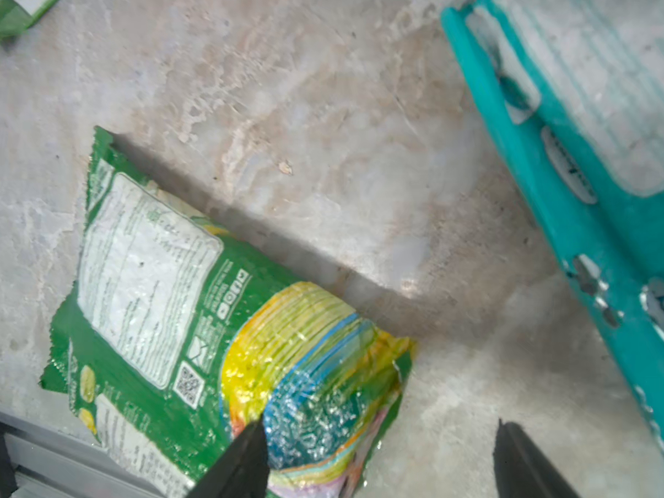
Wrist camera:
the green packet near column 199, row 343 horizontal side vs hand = left
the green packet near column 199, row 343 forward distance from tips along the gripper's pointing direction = 37 millimeters
